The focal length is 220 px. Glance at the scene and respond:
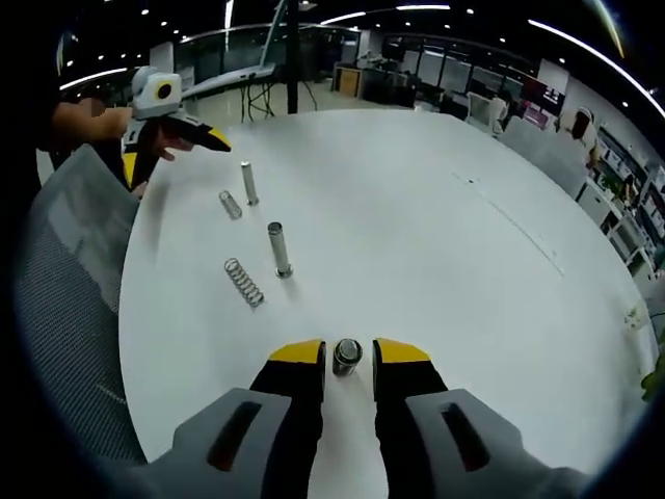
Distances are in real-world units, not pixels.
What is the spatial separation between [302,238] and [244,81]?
44.1 centimetres

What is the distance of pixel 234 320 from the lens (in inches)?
6.43

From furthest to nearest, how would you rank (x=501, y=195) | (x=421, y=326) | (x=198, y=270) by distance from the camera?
1. (x=501, y=195)
2. (x=198, y=270)
3. (x=421, y=326)

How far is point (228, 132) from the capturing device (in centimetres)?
47.8

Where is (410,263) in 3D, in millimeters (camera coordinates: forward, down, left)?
(220, 19, -72)

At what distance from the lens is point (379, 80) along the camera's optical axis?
3.837 metres

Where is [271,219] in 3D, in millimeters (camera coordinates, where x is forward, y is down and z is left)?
(250, -30, 83)

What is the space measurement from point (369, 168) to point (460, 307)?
0.261 metres

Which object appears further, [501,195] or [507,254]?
[501,195]

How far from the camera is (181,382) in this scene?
116mm

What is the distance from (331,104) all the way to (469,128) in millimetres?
3775

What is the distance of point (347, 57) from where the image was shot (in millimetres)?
4004

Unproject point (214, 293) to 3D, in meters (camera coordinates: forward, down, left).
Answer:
(0.178, 0.045, 0.119)

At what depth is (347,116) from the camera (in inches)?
22.91

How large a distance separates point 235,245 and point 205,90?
1.463ft

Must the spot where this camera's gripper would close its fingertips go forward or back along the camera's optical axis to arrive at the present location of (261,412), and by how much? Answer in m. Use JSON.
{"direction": "back", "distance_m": 0.079}

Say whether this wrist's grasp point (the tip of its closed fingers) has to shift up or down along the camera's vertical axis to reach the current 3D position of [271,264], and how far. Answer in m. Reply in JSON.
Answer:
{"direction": "up", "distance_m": 0.043}

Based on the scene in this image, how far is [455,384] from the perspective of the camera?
0.135 meters

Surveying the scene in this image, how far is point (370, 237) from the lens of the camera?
0.241 meters

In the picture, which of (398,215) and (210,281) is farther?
(398,215)

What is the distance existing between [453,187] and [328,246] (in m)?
0.261

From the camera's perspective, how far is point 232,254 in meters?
0.211

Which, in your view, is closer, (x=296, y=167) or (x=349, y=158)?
(x=296, y=167)

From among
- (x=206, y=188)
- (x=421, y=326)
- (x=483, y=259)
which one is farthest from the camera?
(x=206, y=188)

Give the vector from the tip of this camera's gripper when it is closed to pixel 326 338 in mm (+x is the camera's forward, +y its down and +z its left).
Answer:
(37, 11, 16)

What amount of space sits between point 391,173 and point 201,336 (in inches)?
13.75

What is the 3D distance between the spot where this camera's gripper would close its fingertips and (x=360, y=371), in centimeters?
3.9
